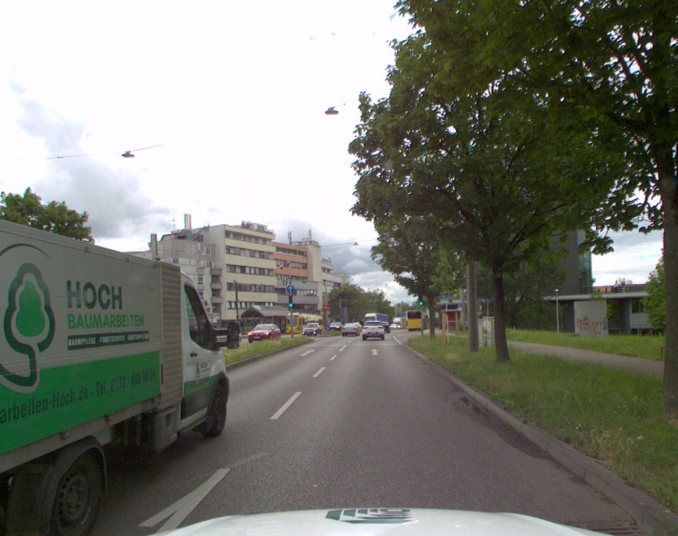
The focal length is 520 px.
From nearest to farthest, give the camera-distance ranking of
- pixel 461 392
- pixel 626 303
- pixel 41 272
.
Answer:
pixel 41 272
pixel 461 392
pixel 626 303

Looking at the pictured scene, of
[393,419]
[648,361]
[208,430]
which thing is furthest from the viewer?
[648,361]

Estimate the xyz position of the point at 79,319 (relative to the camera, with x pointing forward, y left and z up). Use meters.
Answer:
(3.48, 1.71, -0.34)

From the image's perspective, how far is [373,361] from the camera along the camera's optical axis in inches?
721

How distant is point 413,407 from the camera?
339 inches

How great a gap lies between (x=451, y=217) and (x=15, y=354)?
39.8ft

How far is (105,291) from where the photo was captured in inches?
148

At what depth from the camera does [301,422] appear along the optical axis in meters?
7.56

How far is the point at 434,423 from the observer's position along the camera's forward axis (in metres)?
7.24

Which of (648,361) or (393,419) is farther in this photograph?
(648,361)

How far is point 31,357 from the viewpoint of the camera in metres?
2.98

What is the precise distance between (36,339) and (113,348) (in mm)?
911

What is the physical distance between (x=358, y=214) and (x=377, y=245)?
16.3m

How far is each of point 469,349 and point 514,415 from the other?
37.9 feet

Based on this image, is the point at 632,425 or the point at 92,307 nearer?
the point at 92,307

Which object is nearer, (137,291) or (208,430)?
(137,291)

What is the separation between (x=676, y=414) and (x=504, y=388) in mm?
3081

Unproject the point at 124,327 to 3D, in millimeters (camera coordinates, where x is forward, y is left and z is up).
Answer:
(4109, 1672, -469)

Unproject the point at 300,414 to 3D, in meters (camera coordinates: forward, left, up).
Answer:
(8.26, 0.61, -2.36)

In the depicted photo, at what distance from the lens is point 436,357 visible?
661 inches

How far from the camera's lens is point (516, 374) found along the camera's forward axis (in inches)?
418

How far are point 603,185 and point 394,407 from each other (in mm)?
4648

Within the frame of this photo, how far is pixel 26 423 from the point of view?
288 centimetres
